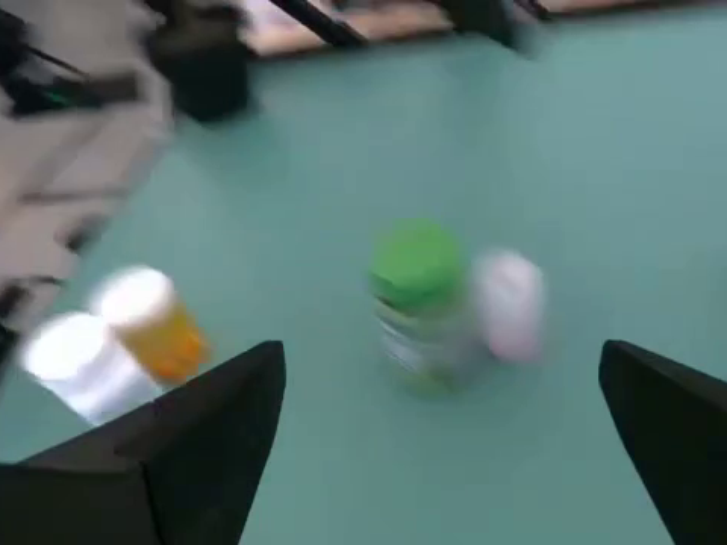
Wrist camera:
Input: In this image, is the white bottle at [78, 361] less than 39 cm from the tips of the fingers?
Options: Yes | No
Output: Yes
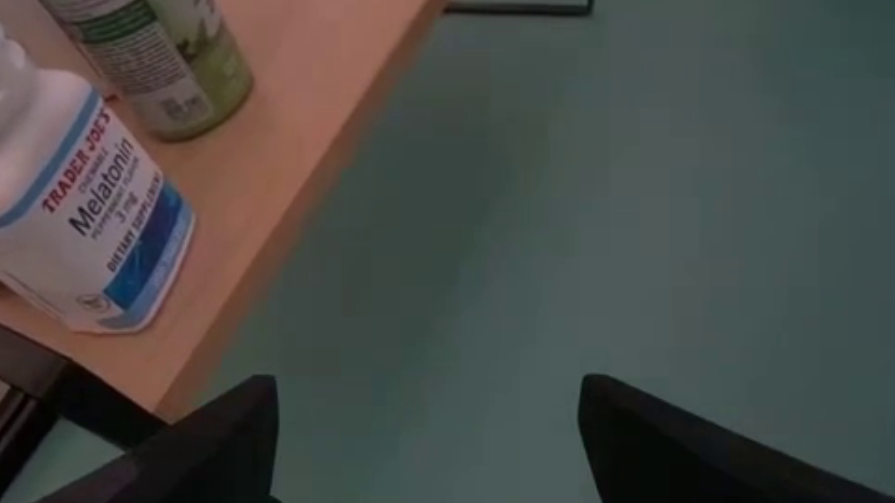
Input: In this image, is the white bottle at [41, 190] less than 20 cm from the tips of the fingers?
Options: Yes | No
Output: Yes
